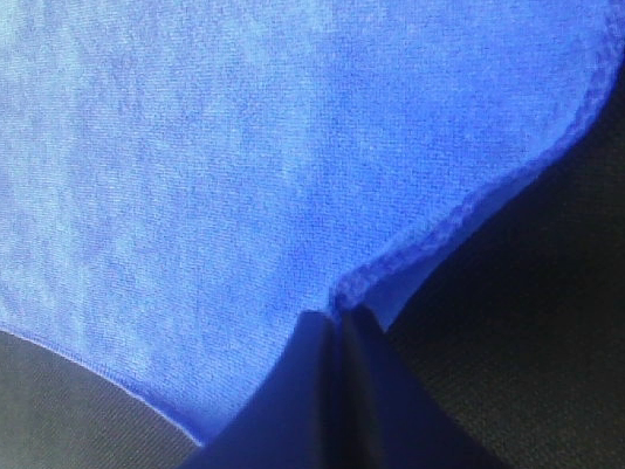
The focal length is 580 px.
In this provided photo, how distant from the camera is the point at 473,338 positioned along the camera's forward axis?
0.492 ft

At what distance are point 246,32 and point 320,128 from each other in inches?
1.52

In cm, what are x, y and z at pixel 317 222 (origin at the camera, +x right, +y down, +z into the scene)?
(0.2, -0.3, 17.0)

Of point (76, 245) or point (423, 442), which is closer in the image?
point (423, 442)

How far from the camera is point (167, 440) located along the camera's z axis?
23.5 cm

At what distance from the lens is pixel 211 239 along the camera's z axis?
19.8 centimetres

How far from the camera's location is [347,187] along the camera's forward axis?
16.2 centimetres

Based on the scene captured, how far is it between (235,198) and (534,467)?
113 millimetres

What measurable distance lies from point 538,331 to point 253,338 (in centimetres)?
9.1

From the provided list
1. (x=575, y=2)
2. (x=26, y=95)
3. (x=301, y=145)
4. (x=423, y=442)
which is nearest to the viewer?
(x=423, y=442)

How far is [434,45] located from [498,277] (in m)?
0.059

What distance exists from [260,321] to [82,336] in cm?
10.3

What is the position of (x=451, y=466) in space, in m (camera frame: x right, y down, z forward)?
(0.016, 0.026, 0.068)

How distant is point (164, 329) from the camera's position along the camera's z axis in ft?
0.724

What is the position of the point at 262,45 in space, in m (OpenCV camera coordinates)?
(-0.015, -0.056, 0.170)

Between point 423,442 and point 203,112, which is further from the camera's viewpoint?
point 203,112

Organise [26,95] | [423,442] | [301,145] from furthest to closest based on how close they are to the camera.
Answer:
[26,95], [301,145], [423,442]

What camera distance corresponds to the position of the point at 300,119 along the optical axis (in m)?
0.167

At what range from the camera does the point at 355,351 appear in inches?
3.89

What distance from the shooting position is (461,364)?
0.503ft

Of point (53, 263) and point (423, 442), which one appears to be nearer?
point (423, 442)

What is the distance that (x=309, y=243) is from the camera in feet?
0.568

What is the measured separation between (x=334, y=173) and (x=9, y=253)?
0.182 meters
